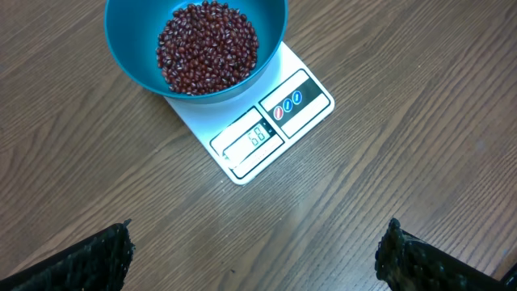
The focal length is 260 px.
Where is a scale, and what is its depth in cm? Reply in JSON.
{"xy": [246, 128], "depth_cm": 30.0}
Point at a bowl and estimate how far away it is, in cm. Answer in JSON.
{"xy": [135, 17], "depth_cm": 26.9}
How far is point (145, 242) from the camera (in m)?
0.295
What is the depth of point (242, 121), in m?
0.300
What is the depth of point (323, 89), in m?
0.309
